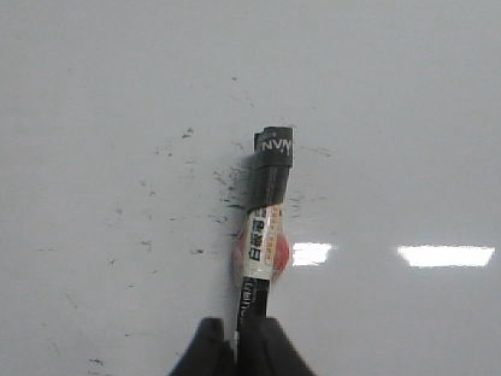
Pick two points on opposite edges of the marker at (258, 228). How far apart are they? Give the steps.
Real size ≈ 1.8 cm
Endpoints: (246, 227), (279, 231)
Size in the image = √((279 − 246)² + (231 − 227)²) = 33 px
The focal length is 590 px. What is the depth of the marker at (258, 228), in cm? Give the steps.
Distance from the camera = focal length × real size ÷ size in the image = 590 × 1.8 ÷ 33 = 32.2 cm
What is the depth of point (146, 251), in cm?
33.1
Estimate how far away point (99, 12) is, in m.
0.34
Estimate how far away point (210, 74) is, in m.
0.34
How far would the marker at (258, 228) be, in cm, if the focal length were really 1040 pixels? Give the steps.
Distance from the camera = focal length × real size ÷ size in the image = 1040 × 1.8 ÷ 33 = 56.7 cm
